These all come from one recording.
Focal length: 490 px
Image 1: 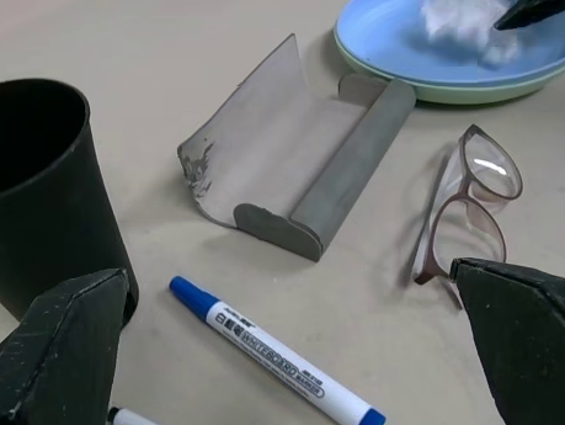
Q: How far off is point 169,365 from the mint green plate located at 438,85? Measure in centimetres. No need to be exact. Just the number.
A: 25
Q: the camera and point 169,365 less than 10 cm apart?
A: nope
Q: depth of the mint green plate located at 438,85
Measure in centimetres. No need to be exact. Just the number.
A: 33
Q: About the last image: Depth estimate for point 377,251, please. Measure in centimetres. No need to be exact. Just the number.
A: 26
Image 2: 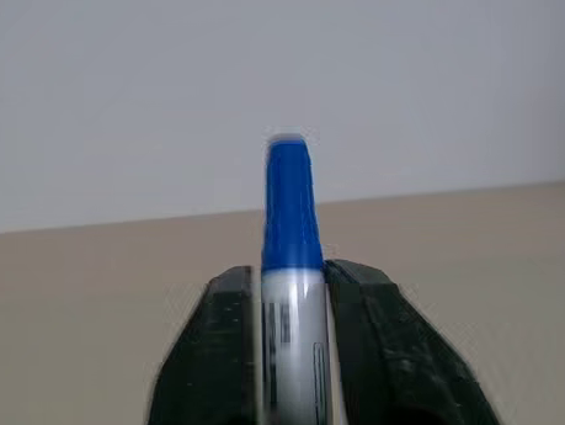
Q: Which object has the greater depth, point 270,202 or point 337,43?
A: point 337,43
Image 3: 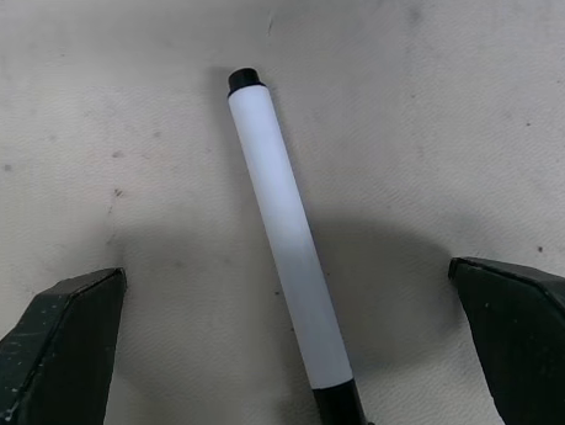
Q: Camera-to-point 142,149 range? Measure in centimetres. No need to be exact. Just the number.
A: 11
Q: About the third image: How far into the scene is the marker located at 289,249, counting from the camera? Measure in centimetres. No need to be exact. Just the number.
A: 10
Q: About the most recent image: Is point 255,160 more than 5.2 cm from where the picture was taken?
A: yep
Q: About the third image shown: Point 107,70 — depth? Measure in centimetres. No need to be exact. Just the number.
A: 11
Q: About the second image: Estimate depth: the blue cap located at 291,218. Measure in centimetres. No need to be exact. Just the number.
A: 11
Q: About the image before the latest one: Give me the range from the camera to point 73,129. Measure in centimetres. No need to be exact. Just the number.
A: 51
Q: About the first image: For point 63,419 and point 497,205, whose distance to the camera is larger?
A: point 497,205
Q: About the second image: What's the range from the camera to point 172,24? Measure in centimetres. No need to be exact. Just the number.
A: 48
